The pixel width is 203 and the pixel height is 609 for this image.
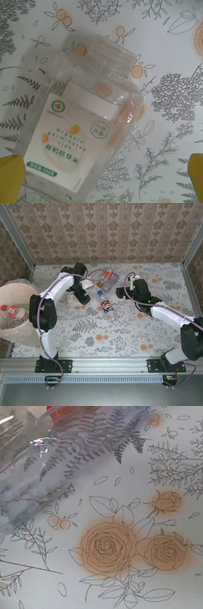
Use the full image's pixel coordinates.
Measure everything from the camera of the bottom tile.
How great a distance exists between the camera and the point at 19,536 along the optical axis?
0.29 metres

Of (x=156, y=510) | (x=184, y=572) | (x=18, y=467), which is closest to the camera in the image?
(x=184, y=572)

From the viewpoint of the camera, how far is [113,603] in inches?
10.33

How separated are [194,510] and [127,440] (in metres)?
0.08

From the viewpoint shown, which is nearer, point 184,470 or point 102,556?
point 102,556

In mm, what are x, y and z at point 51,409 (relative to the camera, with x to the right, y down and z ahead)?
(-40, -77, 294)

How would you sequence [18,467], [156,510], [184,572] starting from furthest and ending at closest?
1. [18,467]
2. [156,510]
3. [184,572]

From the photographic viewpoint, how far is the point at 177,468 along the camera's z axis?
0.995 ft

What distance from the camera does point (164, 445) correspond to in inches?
12.42

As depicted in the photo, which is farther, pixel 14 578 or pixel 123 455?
pixel 123 455

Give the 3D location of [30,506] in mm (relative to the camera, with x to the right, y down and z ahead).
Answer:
(-55, -1, 293)

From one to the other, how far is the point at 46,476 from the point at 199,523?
0.13m

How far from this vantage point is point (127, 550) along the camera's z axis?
278mm

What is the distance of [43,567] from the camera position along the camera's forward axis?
0.28m

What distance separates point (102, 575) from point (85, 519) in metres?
0.05

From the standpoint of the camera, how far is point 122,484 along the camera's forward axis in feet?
1.00

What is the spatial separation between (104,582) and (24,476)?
0.351 ft

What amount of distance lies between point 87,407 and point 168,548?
122 mm

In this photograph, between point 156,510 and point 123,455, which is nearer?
point 156,510

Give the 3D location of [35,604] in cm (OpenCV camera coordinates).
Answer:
(-4.6, 6.7, 26.9)

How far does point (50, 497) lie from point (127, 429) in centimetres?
8.6

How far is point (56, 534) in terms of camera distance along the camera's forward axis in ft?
0.96

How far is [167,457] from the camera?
310 mm
